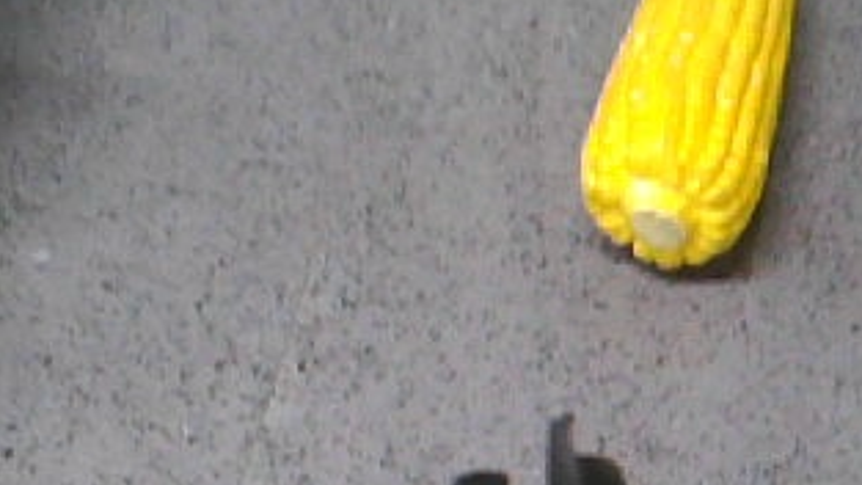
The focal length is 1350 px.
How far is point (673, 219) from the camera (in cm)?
36.5
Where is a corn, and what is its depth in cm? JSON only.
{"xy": [684, 119], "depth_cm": 37.2}
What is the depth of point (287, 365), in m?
0.369
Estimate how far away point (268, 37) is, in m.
0.470
